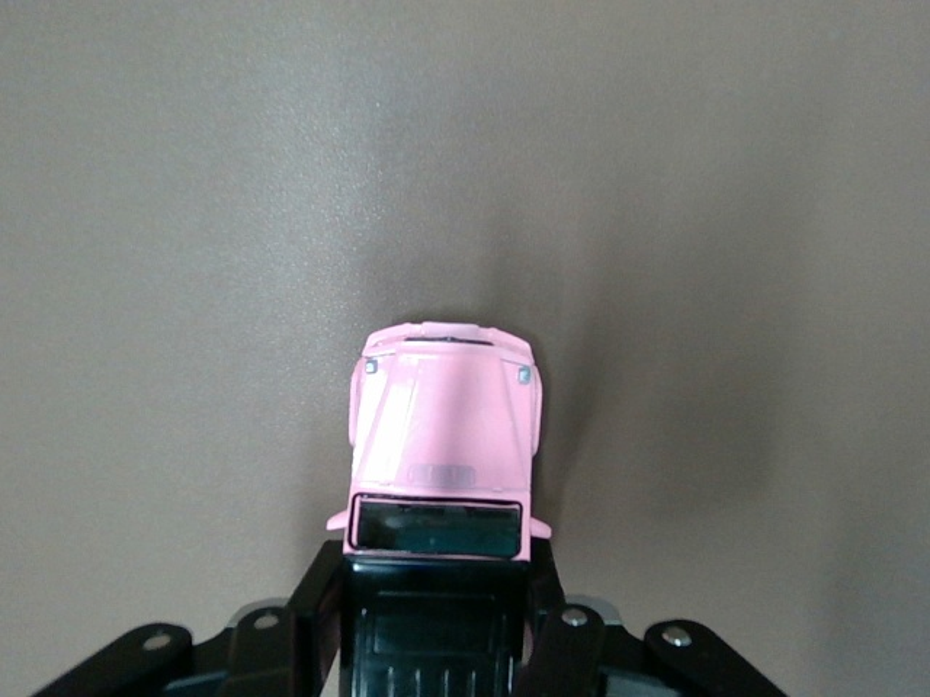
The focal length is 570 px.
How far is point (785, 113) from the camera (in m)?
0.163
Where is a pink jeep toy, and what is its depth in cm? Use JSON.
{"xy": [446, 395], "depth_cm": 13.7}
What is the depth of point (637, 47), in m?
0.160
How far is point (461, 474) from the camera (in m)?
0.135
